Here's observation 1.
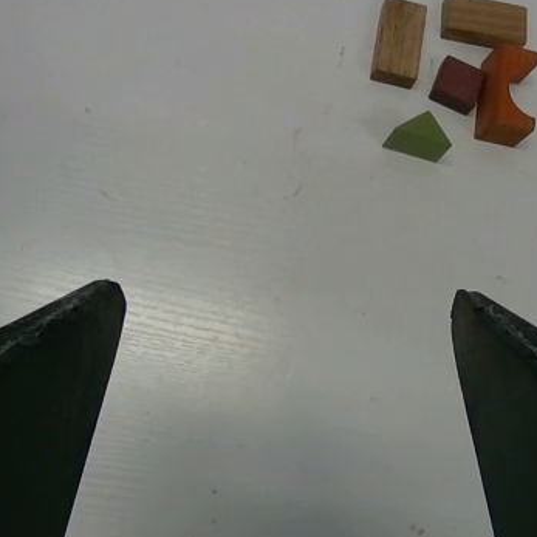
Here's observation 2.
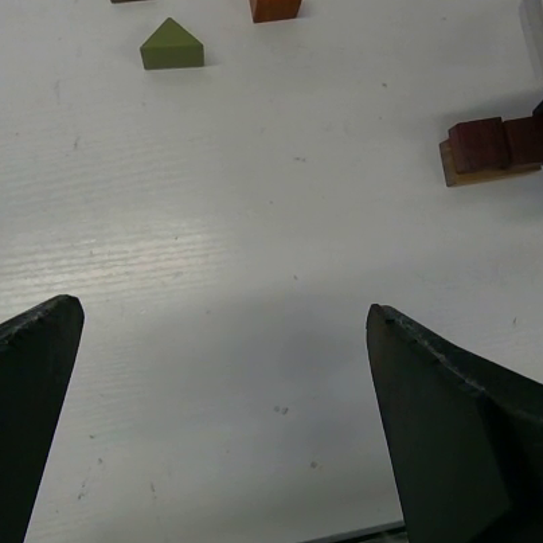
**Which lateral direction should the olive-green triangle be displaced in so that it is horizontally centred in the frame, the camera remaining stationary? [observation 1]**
Left

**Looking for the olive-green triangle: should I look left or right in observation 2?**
Left

